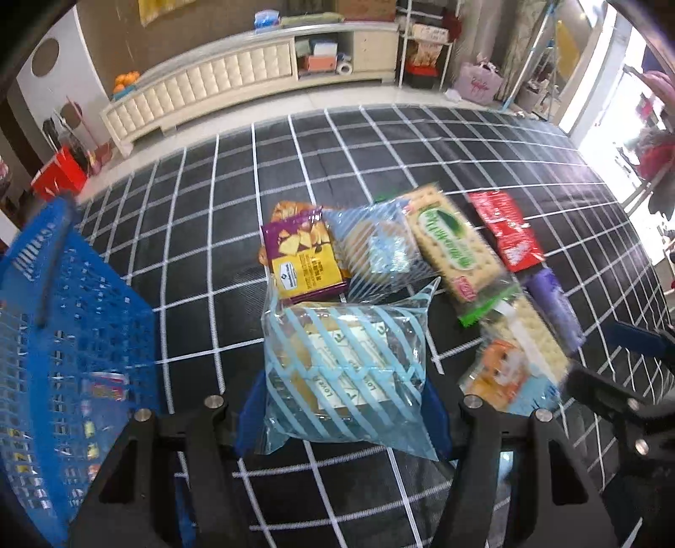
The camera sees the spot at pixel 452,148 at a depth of 27.3 centimetres.
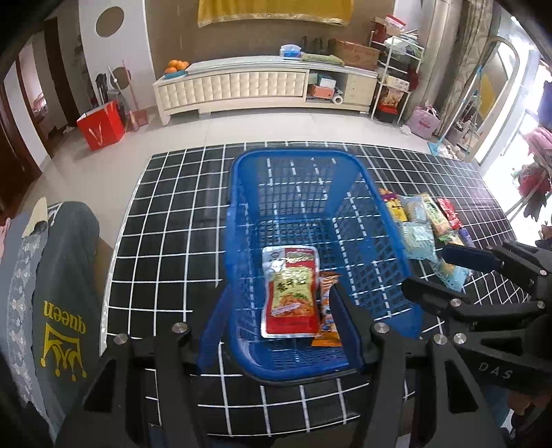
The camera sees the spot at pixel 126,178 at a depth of 105.2 centimetres.
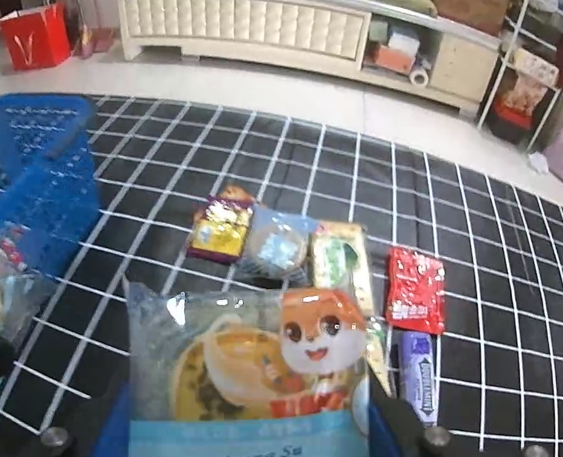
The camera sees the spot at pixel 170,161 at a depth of 42.7 centimetres.
